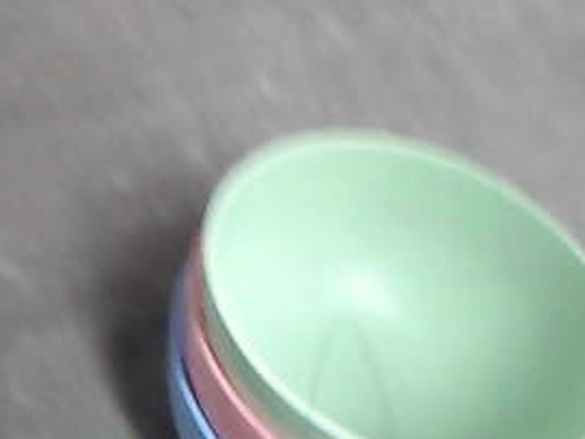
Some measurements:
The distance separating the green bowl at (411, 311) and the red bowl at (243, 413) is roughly 133 mm.
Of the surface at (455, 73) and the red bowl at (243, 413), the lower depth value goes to the red bowl at (243, 413).
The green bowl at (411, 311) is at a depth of 412 mm.
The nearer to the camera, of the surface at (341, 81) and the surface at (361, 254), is the surface at (361, 254).
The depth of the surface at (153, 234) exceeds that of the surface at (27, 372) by 66 mm.
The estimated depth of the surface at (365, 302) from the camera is 416 mm.
